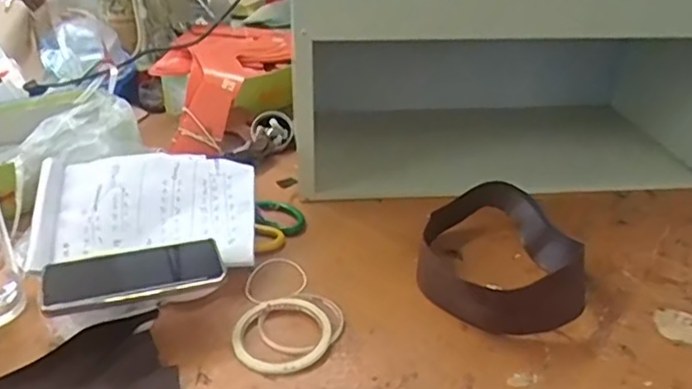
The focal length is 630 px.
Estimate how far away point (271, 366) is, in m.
0.61
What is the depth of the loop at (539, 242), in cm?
68.9
